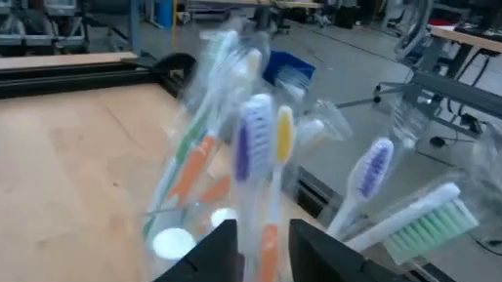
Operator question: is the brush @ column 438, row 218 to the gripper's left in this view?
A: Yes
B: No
B
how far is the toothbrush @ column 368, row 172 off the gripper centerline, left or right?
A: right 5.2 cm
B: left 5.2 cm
A
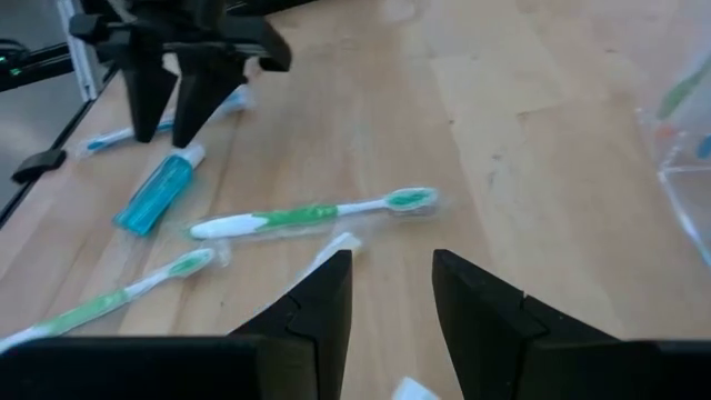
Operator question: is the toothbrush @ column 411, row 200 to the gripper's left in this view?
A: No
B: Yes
A
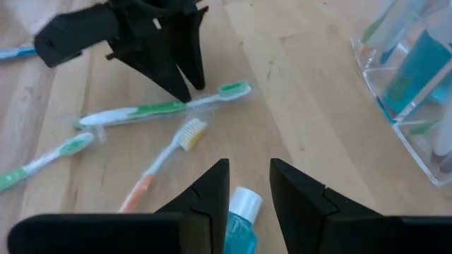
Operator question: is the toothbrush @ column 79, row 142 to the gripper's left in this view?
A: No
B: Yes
B
